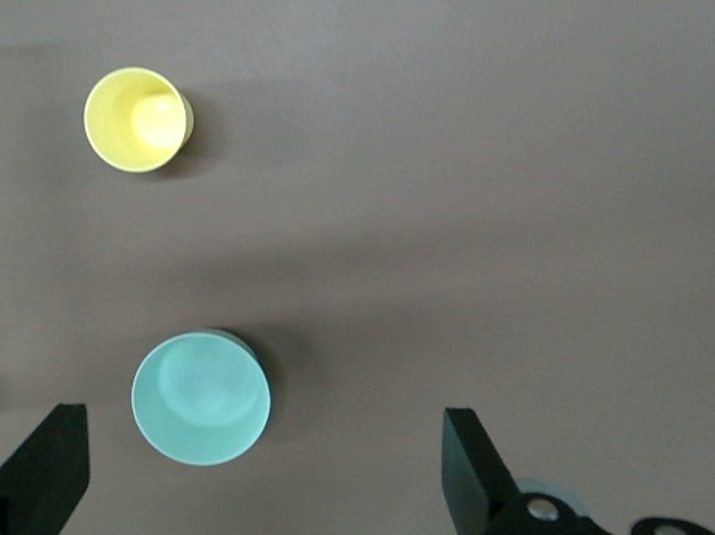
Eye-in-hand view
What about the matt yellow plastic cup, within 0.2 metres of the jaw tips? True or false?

false

